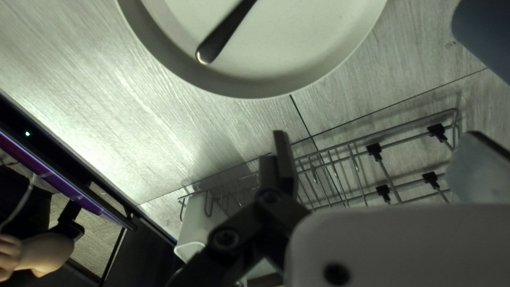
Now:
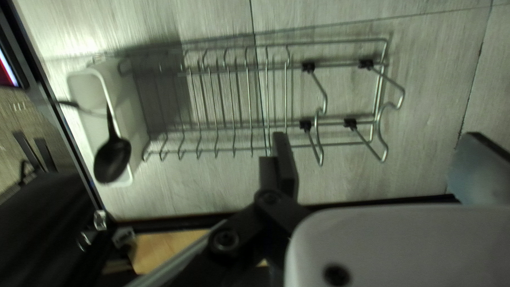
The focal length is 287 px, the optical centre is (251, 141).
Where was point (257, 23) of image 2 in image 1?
[312, 128]
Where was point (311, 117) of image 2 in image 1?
[387, 180]
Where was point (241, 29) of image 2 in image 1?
[297, 138]
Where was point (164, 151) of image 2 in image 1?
hidden
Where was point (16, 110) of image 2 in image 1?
hidden
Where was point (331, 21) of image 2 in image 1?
[388, 103]
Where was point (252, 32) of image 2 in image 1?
[309, 136]
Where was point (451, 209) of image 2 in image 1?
on the gripper
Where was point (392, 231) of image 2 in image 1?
on the gripper
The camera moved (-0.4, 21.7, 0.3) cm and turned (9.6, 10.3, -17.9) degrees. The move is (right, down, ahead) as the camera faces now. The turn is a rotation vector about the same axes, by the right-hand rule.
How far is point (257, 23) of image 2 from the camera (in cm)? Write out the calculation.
Match in image 1: (312, 128)
Lens distortion: small
Corrected for the turn = (312, 128) rotated by (-9.6, -10.3, 17.9) degrees = (254, 187)
Shift in y = 187 - 23 = 164 px
Pixels from centre = 187 - 141 = 46 px
Depth = (focal length · move down - pixels from centre · move ahead) / shift = (287 · 21.7 - 46 · 0.3) / 164 = (6227.9 - 13.8) / 164 = 6214.1 / 164 = 37.9 cm
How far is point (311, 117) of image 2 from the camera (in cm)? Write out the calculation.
Match in image 1: (387, 180)
Lens distortion: small
Corrected for the turn = (387, 180) rotated by (-9.6, -10.3, 17.9) degrees = (308, 258)
Shift in y = 258 - 117 = 141 px
Pixels from centre = 258 - 141 = 117 px
Depth = (focal length · move down - pixels from centre · move ahead) / shift = (287 · 21.7 - 117 · 0.3) / 141 = (6227.9 - 35.1) / 141 = 6192.8 / 141 = 43.9 cm
